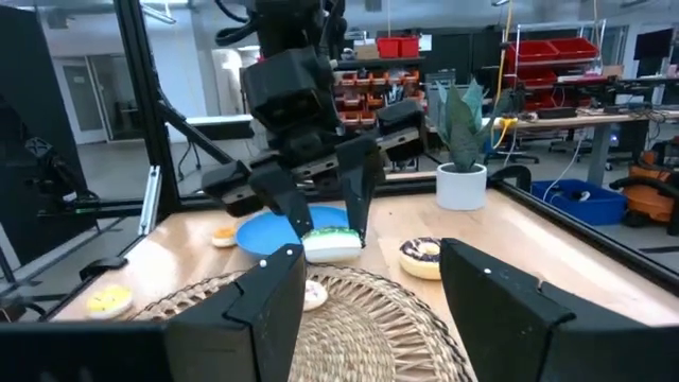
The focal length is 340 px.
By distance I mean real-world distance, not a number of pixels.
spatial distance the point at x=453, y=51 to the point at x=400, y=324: 415.9 cm
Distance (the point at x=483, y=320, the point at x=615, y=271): 47.4 cm
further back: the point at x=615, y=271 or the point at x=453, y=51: the point at x=453, y=51
